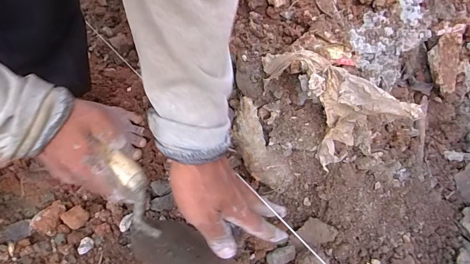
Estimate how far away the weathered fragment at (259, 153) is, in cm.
41.4
